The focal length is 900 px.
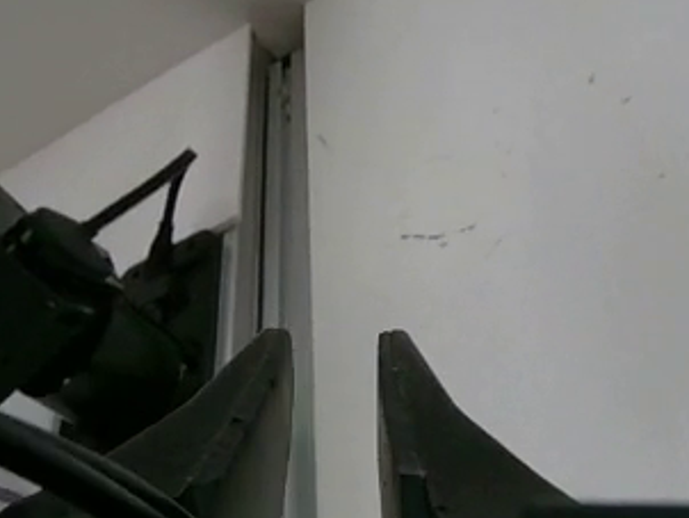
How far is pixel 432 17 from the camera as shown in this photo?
523 mm

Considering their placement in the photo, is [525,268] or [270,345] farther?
[525,268]

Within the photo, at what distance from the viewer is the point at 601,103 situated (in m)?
0.405

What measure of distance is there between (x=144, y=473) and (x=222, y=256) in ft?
1.364

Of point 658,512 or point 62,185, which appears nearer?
point 658,512

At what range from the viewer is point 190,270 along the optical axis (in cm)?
50.4

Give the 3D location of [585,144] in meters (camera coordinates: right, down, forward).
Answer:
(0.108, -0.051, 0.396)

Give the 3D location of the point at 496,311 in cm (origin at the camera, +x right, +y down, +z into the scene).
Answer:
(6.3, 2.2, 37.3)

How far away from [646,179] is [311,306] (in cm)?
17.2

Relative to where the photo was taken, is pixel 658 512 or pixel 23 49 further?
pixel 23 49

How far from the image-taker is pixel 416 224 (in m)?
0.429

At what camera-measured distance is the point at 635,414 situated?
310mm

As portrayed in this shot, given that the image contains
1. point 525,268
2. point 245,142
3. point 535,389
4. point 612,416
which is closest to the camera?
point 612,416

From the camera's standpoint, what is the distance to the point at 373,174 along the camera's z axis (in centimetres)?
47.1

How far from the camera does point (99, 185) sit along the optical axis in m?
0.623

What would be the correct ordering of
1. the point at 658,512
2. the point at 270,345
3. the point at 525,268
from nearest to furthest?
the point at 658,512, the point at 270,345, the point at 525,268

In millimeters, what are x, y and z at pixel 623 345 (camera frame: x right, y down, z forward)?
(103, 32, 329)

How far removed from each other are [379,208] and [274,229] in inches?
3.04

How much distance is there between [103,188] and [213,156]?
0.104m

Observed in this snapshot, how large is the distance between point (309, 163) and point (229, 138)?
72mm

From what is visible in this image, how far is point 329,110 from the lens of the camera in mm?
528

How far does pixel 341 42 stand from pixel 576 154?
0.220 metres

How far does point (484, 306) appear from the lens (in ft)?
1.236
